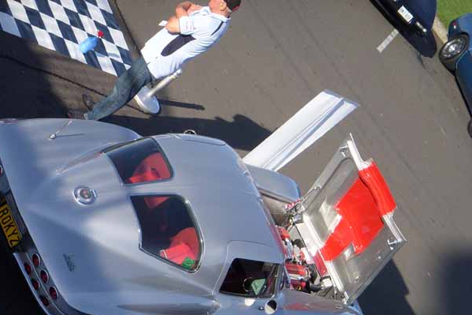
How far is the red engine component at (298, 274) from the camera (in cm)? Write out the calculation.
Endpoints: (297, 263), (297, 289)
Physical span ≈ 22.8 cm
Span in the image = 289 - 263 = 26 px
Focal length ≈ 1380 px
Distance from the camera = focal length · physical span / span in the image = 1380 · 22.8 / 26 = 1210.2 cm
